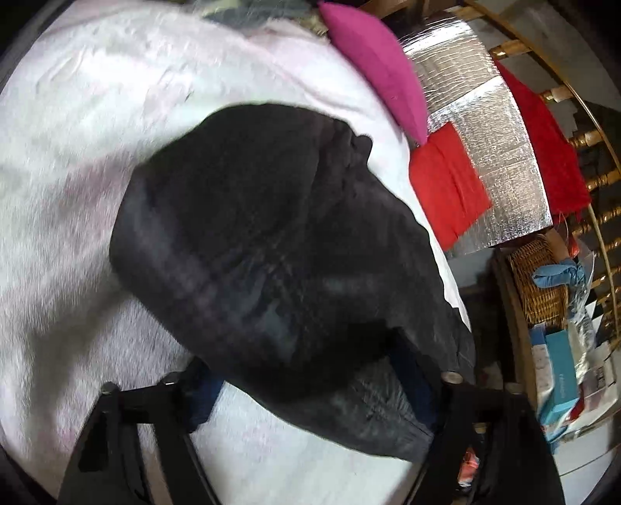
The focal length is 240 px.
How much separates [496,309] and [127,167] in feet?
4.476

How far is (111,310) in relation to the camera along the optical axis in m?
0.075

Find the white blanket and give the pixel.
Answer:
(78,194)

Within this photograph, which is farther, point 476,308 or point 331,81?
point 476,308

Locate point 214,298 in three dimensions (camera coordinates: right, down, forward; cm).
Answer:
(-3.3, 1.1, 7.9)

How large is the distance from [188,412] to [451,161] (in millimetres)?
975

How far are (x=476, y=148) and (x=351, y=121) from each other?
703 mm

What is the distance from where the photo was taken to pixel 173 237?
72mm

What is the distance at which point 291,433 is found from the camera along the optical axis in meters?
0.120

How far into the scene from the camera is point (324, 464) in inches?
5.03

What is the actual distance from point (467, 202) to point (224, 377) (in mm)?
987

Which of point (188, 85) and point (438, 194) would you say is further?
point (438, 194)

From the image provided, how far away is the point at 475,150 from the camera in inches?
28.35

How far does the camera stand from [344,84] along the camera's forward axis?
15.02 inches

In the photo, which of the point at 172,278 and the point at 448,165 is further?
the point at 448,165

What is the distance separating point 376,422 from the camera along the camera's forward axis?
0.341ft

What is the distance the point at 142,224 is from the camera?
6.6 centimetres

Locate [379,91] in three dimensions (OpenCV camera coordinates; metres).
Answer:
(0.153, -0.383, 0.406)
